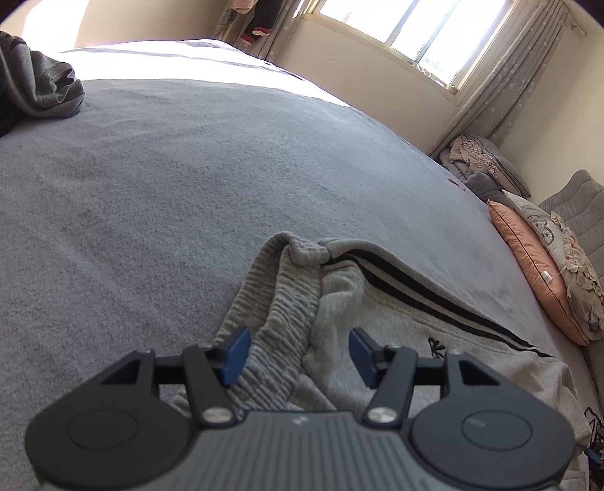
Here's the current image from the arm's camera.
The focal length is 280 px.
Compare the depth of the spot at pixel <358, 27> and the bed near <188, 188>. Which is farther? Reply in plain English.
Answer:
Of the spot at pixel <358, 27> and the bed near <188, 188>, the one sitting further away is the spot at pixel <358, 27>.
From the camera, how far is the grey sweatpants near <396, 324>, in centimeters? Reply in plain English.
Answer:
The grey sweatpants near <396, 324> appears at a camera distance of 22.8 centimeters.
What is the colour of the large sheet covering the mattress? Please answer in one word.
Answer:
Grey
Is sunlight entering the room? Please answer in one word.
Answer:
Yes
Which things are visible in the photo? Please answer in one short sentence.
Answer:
A bed, rumpled clothing, pillows, a window, curtains and a black gripper with blue tips are visible.
